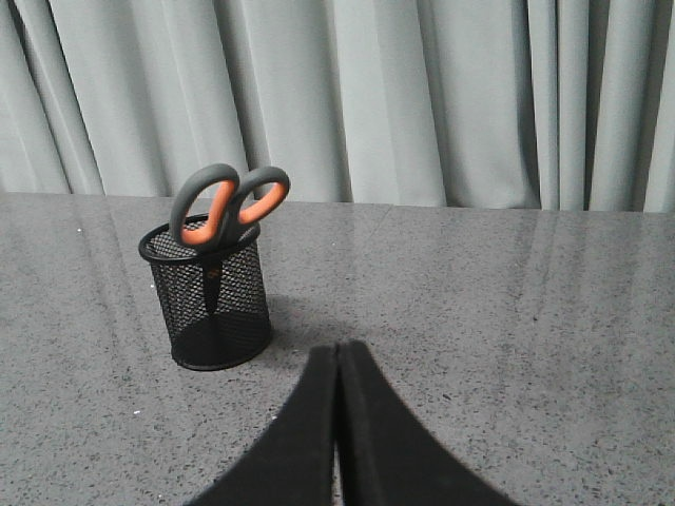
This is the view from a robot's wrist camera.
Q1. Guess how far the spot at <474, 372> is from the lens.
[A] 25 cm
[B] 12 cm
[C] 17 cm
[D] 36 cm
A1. D

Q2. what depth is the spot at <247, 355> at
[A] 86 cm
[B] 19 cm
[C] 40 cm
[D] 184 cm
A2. C

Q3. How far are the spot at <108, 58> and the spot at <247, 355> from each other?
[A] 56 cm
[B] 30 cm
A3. A

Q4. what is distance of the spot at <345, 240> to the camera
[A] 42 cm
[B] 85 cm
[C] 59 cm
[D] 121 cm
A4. C

